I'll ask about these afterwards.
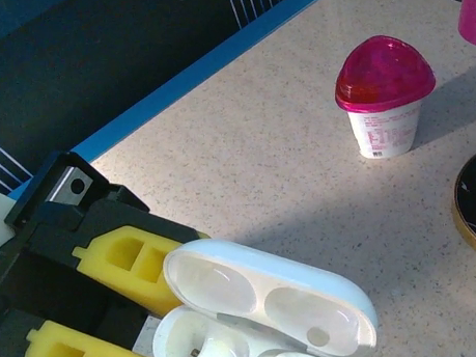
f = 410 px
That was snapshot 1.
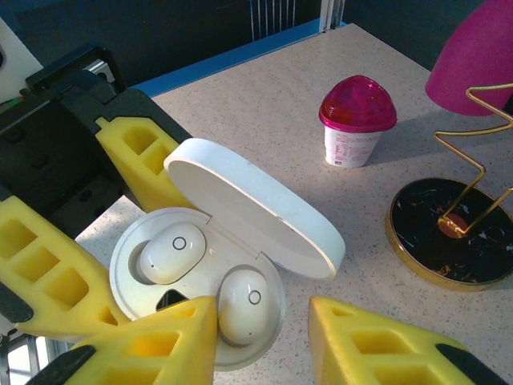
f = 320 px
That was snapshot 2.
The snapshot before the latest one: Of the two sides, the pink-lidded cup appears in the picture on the right.
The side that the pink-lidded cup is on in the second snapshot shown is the right.
